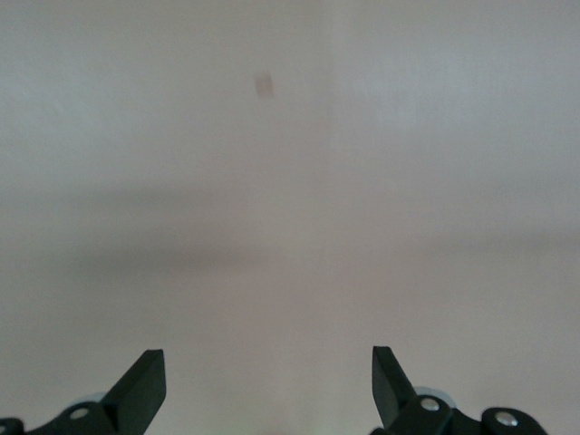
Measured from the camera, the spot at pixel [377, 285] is 583 millimetres away.
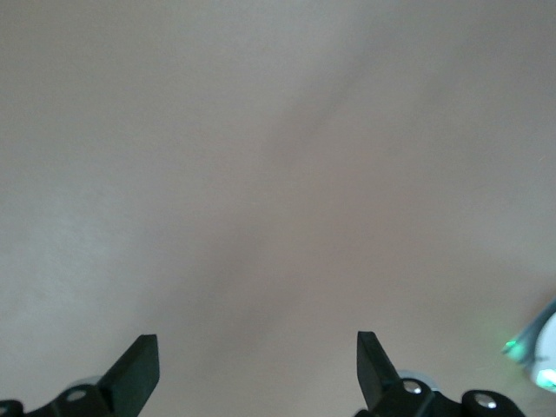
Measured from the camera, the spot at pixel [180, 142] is 332 millimetres away.
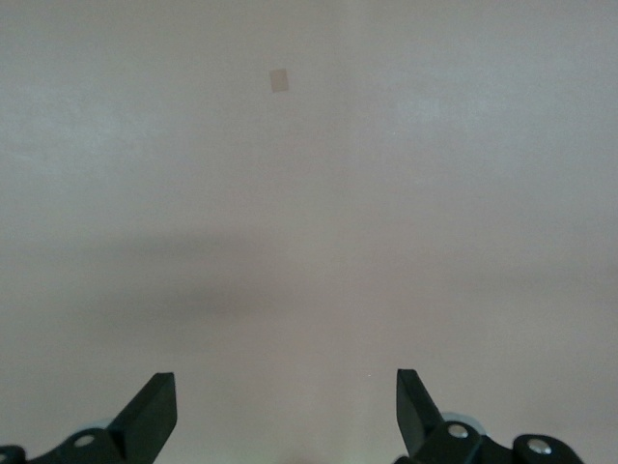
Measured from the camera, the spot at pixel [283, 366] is 609 millimetres away.
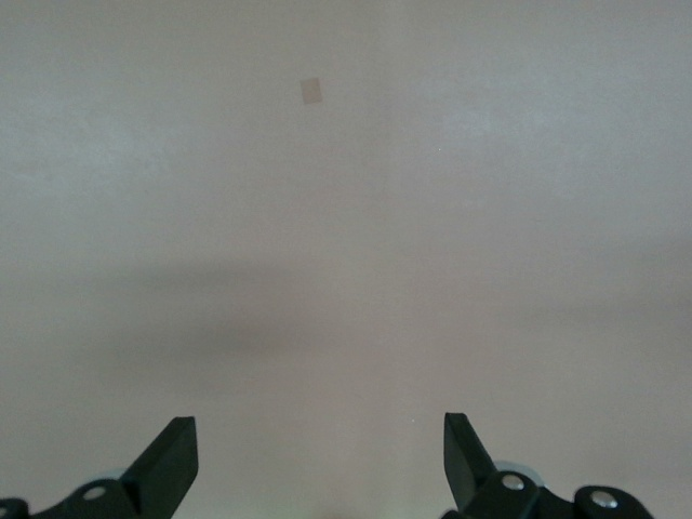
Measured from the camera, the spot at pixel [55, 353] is 593 millimetres away.
